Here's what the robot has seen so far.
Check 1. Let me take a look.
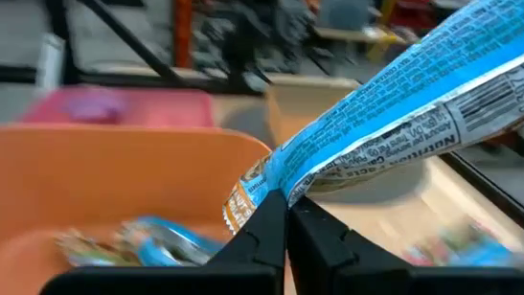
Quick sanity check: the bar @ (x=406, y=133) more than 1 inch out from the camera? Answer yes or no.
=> yes
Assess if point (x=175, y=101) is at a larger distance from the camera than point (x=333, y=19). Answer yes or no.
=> no
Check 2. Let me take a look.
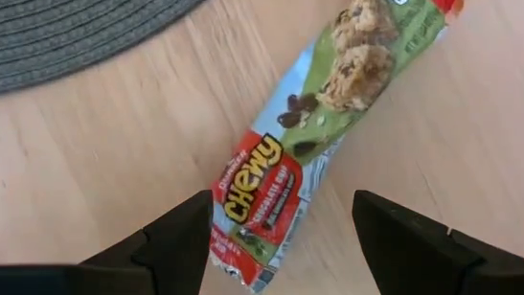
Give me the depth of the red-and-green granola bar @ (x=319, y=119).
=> 4.1 inches, roughly.
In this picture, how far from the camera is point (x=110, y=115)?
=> Close to 4.6 inches.
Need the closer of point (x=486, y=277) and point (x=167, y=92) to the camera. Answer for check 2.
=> It's point (x=486, y=277).
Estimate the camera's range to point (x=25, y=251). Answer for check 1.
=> Close to 11.4 inches.
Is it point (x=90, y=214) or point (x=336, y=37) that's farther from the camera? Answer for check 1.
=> Looks like point (x=336, y=37).
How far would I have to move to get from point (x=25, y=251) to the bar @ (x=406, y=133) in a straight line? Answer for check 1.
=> 13.9 inches
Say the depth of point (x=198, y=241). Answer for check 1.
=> It's 12.1 inches away.
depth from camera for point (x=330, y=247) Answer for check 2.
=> Approximately 4.9 inches.
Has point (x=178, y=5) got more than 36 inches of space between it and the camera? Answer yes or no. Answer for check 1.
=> yes
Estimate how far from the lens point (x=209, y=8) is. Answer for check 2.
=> Somewhere near 4.7 inches.
